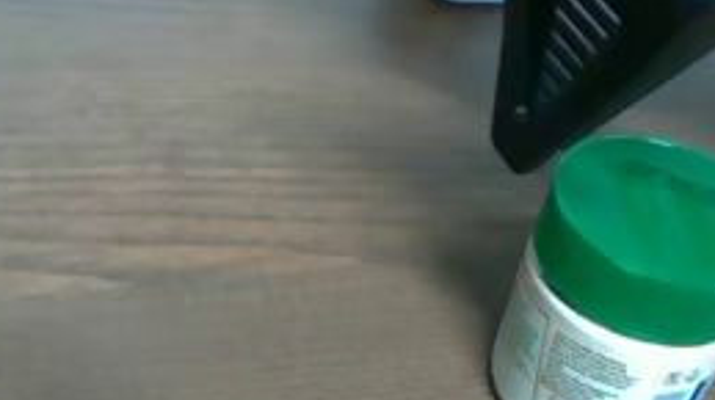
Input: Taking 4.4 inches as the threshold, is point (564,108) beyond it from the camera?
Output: Yes
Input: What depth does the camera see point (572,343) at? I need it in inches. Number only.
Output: 9.7
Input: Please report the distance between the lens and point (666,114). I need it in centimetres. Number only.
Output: 44.9
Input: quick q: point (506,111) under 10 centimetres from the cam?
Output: No
